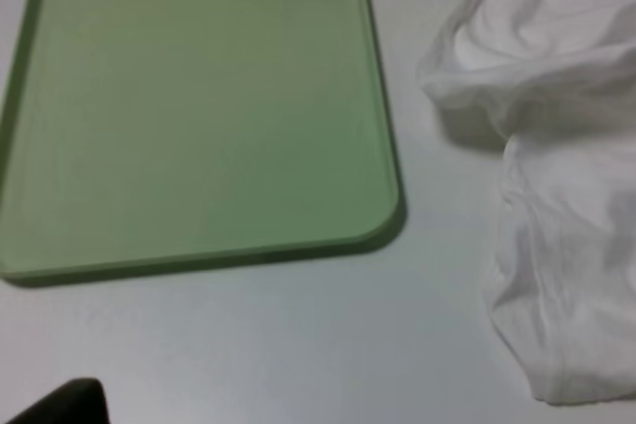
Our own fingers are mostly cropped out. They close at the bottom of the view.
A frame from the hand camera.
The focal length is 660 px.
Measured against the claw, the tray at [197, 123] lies left.
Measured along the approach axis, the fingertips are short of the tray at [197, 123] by 13.9 inches.
